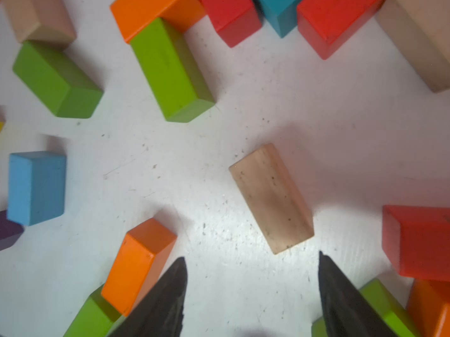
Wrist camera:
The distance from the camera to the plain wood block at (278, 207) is 135 millimetres.
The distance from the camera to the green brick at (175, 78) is 144 millimetres.
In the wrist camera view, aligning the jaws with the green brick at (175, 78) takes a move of 56 millimetres left and 62 millimetres up.
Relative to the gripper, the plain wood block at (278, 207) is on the right.
